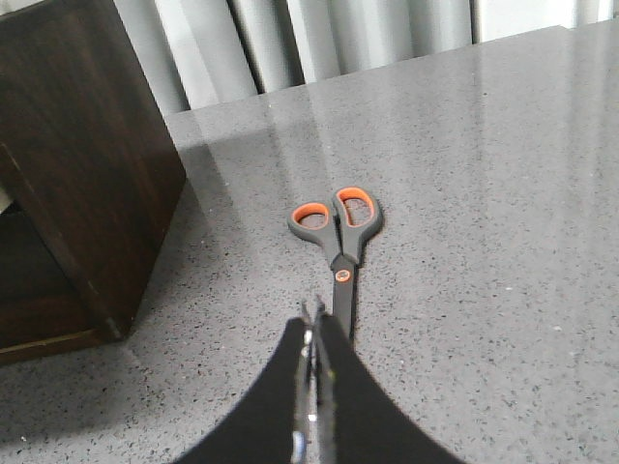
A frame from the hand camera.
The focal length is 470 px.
Operator: dist the spot at (x=413, y=380) to the spot at (x=551, y=159) (mm)?
Robot: 253 millimeters.
Operator: How far does the spot at (x=8, y=53) sit from the spot at (x=549, y=356) (mm)?
Robot: 336 millimeters.
Operator: How far is the spot at (x=208, y=348) located from the spot at (x=148, y=438) (mm)?
Robot: 64 millimeters.
Operator: depth of the spot at (x=208, y=348)
Give it in mm.
Robot: 311 millimeters.
